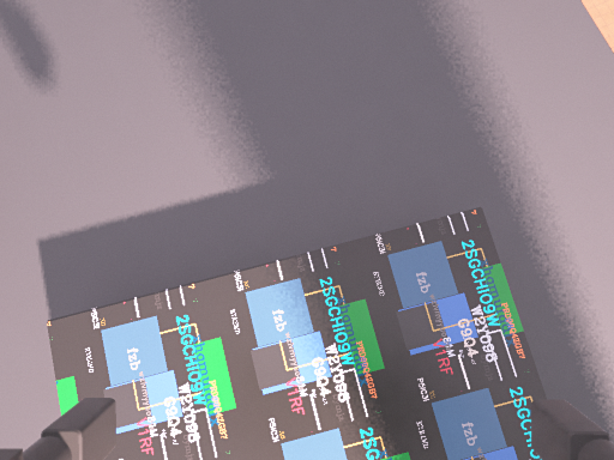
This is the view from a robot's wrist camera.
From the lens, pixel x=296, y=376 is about 0.23 m away.
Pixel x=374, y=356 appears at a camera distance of 0.23 m.
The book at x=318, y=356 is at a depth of 0.23 m.
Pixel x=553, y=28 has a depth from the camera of 0.29 m.
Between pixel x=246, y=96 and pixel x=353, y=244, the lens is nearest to pixel x=353, y=244.
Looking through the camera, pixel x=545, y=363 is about 0.26 m away.
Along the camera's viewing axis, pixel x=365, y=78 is 0.29 m out.
